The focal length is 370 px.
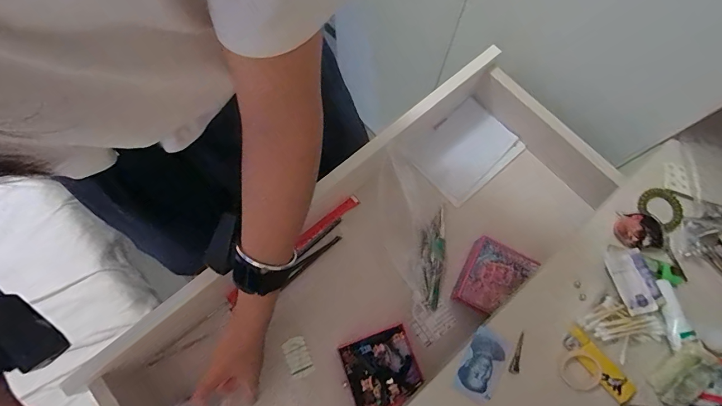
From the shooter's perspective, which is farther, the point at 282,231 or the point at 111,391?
the point at 111,391

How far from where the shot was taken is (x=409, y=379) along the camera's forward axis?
0.470 meters

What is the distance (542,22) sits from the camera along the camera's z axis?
0.462 metres

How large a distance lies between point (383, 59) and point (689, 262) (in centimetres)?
53.9

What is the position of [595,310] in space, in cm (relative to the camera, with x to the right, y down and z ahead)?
(25.4, 11.7, 40.1)

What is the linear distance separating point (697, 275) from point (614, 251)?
4.16 inches

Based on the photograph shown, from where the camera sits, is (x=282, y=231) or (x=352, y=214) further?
(x=352, y=214)

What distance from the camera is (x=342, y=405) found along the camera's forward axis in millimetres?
461

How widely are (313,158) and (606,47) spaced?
353 millimetres

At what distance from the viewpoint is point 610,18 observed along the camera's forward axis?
1.228 ft

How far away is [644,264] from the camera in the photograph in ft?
1.353

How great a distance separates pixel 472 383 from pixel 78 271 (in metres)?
0.704

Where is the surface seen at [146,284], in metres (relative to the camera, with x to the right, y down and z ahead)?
(-0.452, 0.171, 0.778)

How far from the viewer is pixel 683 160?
1.504 ft

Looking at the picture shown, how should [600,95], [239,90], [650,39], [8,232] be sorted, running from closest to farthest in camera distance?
[239,90] < [650,39] < [600,95] < [8,232]

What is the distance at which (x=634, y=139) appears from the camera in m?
0.473

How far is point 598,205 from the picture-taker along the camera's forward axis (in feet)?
1.781

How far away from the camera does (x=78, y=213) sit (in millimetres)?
771

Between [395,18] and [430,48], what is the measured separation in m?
0.079

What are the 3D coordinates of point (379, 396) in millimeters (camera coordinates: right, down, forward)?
(23, 243, 462)

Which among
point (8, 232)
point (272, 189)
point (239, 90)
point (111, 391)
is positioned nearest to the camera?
point (239, 90)

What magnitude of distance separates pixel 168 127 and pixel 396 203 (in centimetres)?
32.4
